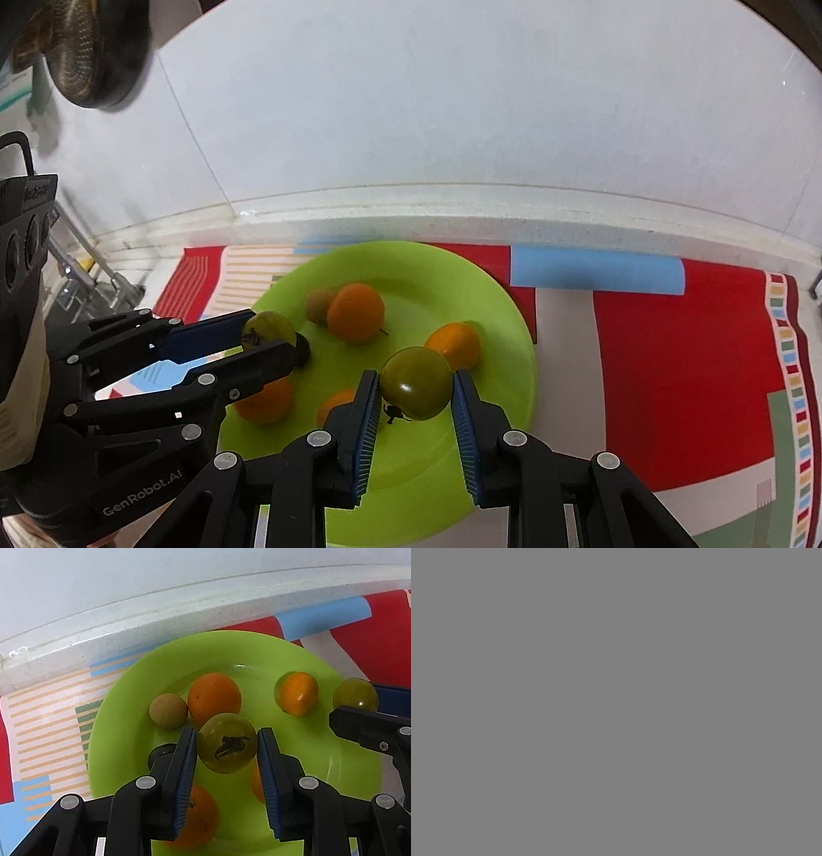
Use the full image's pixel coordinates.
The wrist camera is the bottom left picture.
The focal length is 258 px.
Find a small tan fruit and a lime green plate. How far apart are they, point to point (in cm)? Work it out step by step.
Small tan fruit: pixel (169, 710), depth: about 17.5 cm
Lime green plate: pixel (341, 759), depth: about 17.6 cm
Gap in the image plane: about 13.5 cm
Depth gap = 17.6 - 17.5 = 0.1 cm
Distance = sqrt(gap in the image plane^2 + depth gap^2) = sqrt(13.5^2 + 0.1^2) = 13.5 cm
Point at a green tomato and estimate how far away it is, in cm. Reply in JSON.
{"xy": [228, 747], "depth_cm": 10.5}
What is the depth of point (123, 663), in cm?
21.1
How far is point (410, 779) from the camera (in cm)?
7.0
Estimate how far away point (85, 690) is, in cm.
19.5
